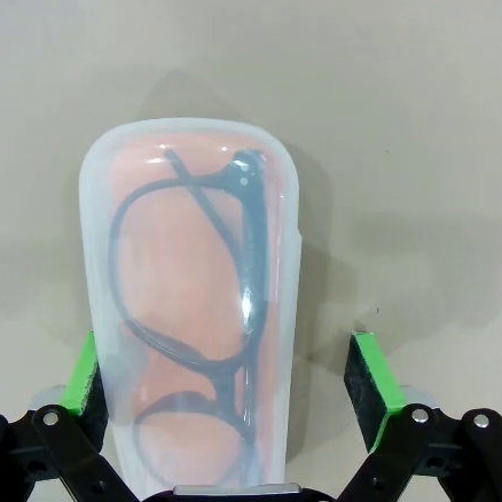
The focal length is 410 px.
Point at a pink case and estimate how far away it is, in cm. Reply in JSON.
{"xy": [188, 250], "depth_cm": 11.5}
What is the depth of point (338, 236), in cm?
13.8
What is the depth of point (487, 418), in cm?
8.6
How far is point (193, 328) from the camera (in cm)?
11.9
